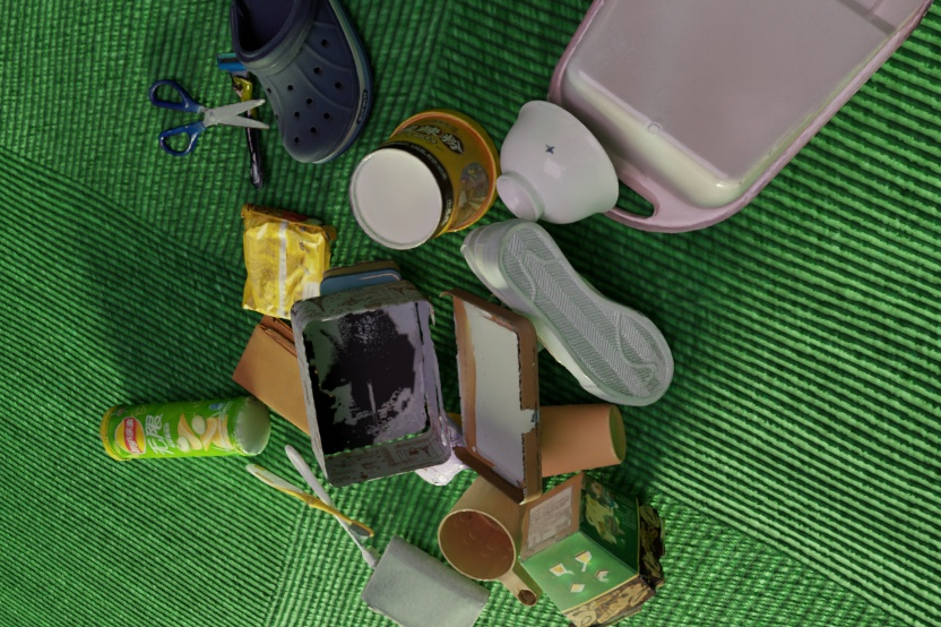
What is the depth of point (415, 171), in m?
0.902
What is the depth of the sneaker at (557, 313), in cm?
94.6
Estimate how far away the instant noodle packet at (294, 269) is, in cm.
111.0
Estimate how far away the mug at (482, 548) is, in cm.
107.4
